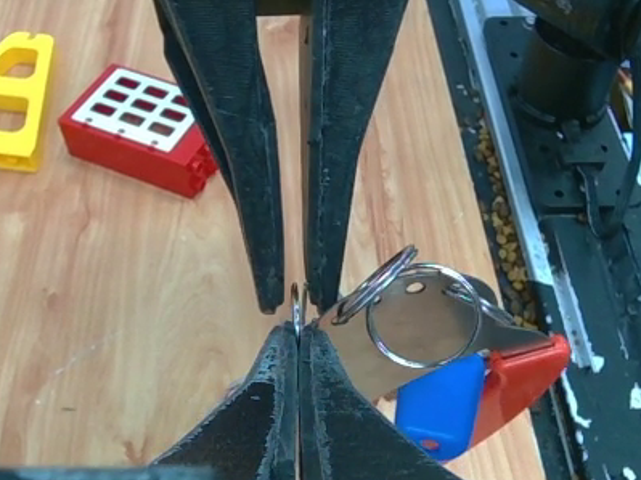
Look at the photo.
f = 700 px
(1) What's farther from the viewpoint: the red grid block seen at column 135, row 126 or the red tag seen at column 524, row 370? Answer in JSON.
Solution: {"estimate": "red grid block"}
(2) More than 4 in between the camera and the blue-tagged key seen at column 440, row 406? Answer in JSON.
Solution: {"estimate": true}
(3) How far from the camera would you say point column 553, row 129 is, in inches? Answer in JSON.
Solution: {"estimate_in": 19.0}
(4) What is the distance between the camera and point column 48, row 276, in inches? Answer in JSON.
Solution: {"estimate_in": 16.0}
(5) Which lies at the greater depth: point column 494, row 475 or point column 118, row 180? Answer in JSON.
Solution: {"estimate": "point column 118, row 180"}
